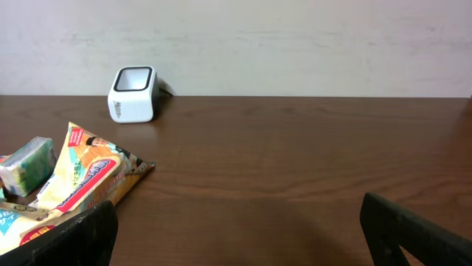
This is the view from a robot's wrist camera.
Query: fingers to the cream snack packet at (99, 170) how far
Result: 24.6 centimetres
